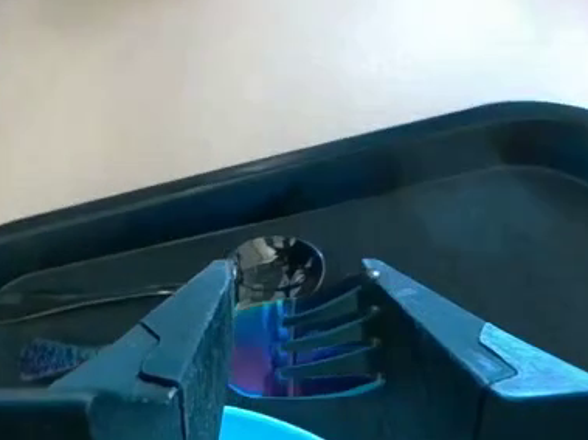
Question: Tell me how much farther the gripper must advance to line up with the spoon @ [276, 262]. Measure in inches. Digits only.
Answer: 4.7

